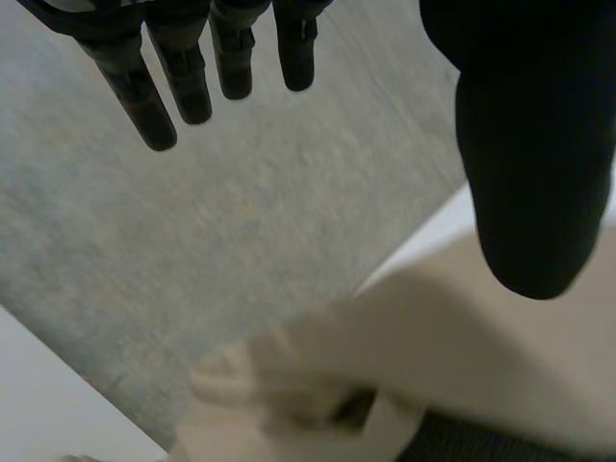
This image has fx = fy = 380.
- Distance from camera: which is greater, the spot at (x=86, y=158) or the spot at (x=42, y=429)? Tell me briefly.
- The spot at (x=86, y=158) sits farther back.
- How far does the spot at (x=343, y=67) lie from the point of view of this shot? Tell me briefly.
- 540 mm, roughly.
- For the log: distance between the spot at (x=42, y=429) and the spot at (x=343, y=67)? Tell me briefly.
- Just about 571 mm.
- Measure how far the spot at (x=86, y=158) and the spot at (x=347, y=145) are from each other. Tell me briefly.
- Close to 344 mm.
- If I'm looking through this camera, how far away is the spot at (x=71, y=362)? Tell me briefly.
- Roughly 470 mm.
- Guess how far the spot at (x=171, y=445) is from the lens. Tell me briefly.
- About 507 mm.
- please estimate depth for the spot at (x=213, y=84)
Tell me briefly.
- The spot at (x=213, y=84) sits about 493 mm away.
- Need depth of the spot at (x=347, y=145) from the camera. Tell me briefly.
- 548 mm from the camera.
